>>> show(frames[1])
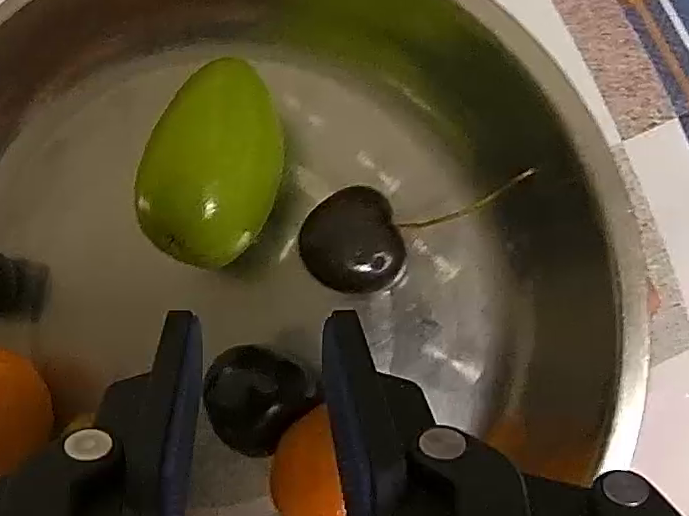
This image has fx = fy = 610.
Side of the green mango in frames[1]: left.
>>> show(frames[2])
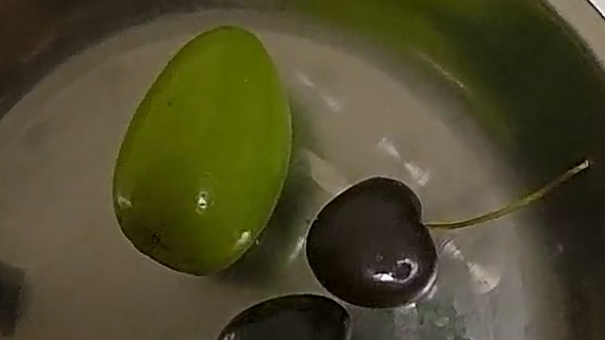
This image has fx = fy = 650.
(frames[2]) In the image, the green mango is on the left.
